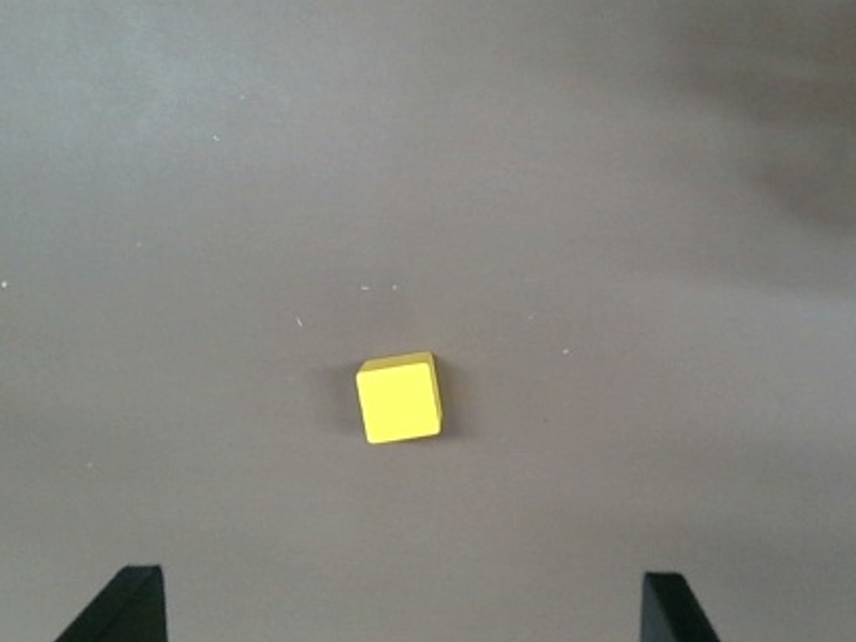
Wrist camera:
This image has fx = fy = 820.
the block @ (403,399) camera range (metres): 0.54
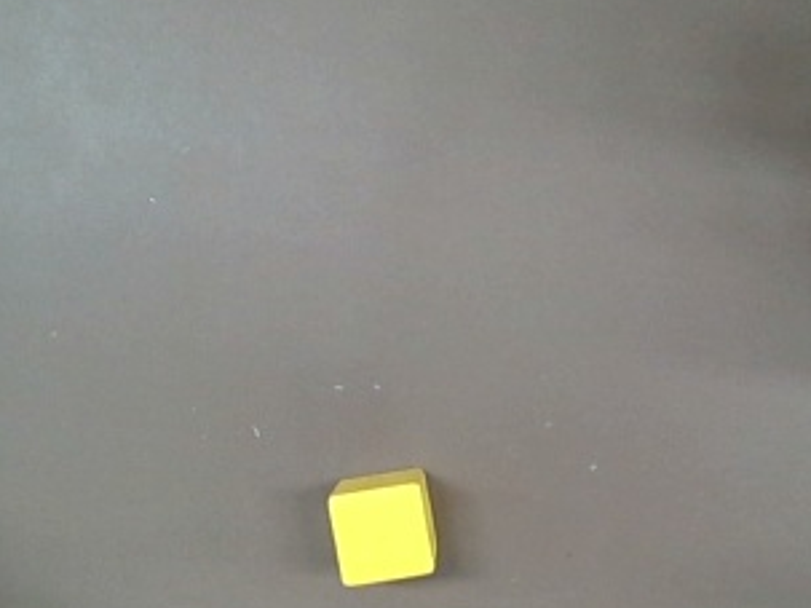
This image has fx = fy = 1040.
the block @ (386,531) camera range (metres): 0.55
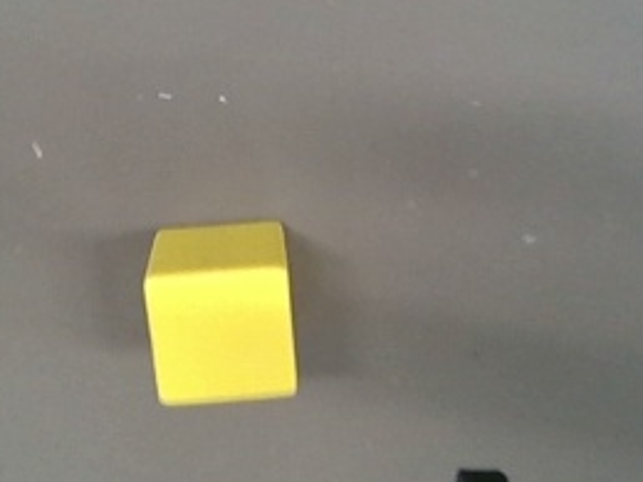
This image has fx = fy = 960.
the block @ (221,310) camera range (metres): 0.33
